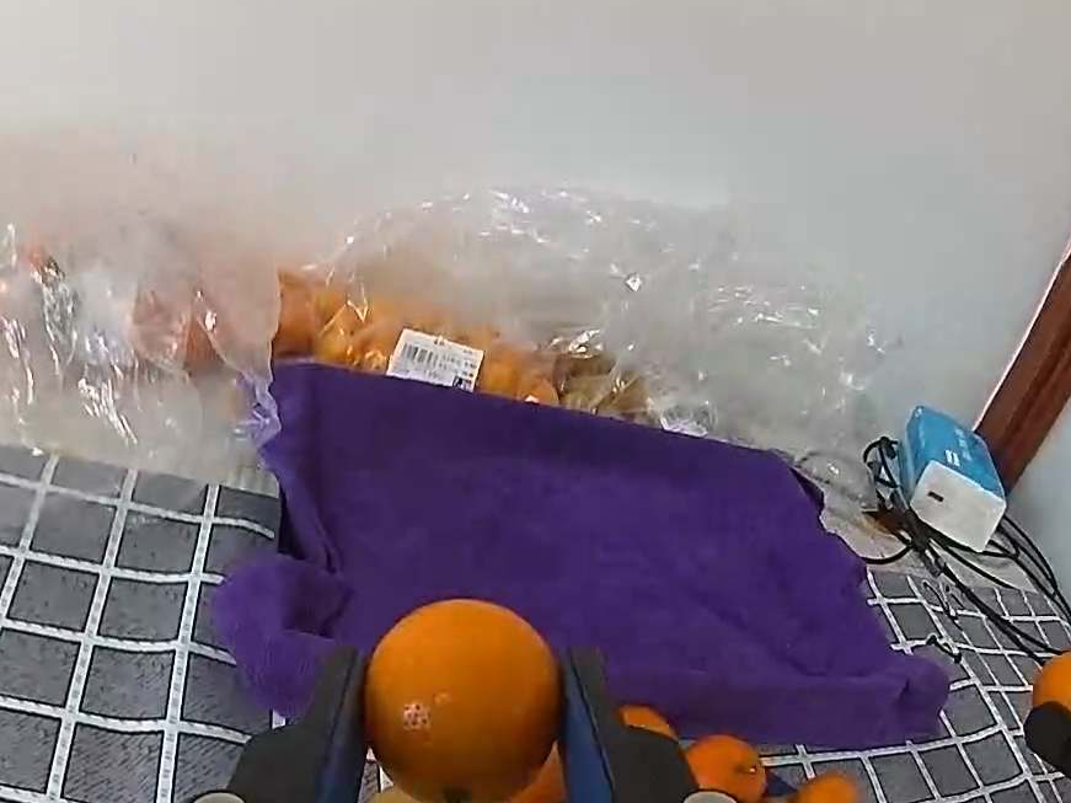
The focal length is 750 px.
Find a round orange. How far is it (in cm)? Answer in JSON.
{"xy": [461, 685], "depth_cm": 10.0}
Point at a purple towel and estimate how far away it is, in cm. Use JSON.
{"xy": [687, 557], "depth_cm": 42.8}
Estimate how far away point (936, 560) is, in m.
0.506
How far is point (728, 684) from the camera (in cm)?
31.2
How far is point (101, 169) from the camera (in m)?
0.486
